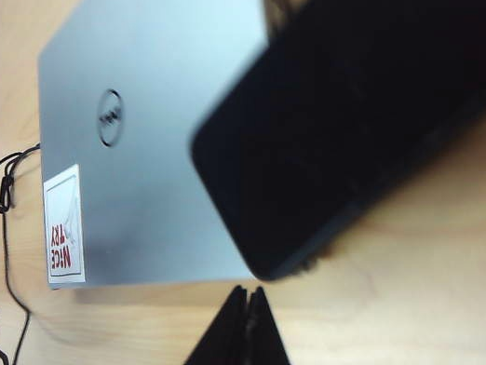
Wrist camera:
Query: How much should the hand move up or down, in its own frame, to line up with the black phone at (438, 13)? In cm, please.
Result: 4.5 cm up
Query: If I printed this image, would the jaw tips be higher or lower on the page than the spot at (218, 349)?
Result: higher
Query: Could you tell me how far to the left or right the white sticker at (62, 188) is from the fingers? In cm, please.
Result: 18.7 cm left
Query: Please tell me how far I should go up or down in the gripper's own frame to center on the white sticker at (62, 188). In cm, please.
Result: 14.1 cm down
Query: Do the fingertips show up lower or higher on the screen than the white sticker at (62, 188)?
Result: lower
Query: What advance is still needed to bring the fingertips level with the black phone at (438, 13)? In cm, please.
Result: 7.7 cm
